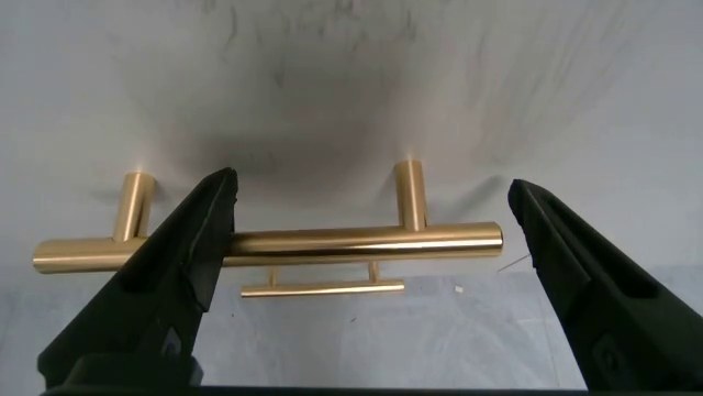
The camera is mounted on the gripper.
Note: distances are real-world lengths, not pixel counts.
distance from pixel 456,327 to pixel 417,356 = 69 millimeters
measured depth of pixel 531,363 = 491 millimeters
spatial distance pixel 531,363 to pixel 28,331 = 721 millimeters
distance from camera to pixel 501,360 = 493 millimeters
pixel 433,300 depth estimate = 525 millimeters
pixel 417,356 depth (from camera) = 496 millimeters
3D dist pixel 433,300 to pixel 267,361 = 250 millimeters
